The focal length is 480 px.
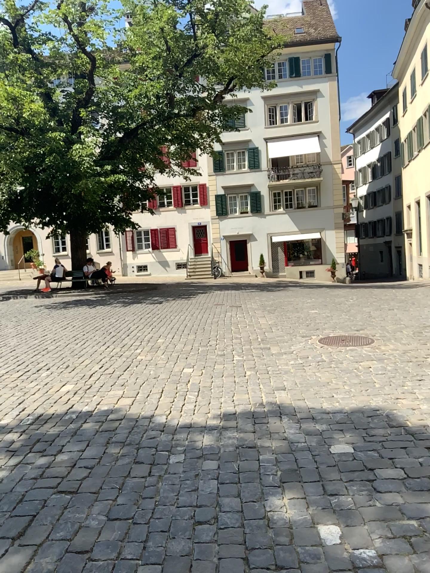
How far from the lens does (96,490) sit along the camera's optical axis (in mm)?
3041

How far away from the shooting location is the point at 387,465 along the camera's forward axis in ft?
10.3

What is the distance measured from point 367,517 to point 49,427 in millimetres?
2776

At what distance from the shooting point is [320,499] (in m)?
2.82

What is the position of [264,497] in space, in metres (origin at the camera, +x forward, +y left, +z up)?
(2.87, -0.29, -1.27)

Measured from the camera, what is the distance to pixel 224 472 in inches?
125

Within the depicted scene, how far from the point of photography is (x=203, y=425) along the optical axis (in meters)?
4.03

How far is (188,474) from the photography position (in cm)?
318

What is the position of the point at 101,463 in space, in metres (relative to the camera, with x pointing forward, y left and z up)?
(3.42, 0.82, -1.27)

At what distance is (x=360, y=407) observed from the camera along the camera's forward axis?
4.20 metres

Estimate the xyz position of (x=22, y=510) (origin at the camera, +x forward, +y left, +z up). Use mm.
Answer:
(2850, 1149, -1341)

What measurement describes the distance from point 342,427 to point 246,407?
3.05ft

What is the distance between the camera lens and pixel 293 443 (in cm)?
359

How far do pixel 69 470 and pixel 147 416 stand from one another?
41.7 inches

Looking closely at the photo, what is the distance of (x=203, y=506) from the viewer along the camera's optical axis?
110 inches
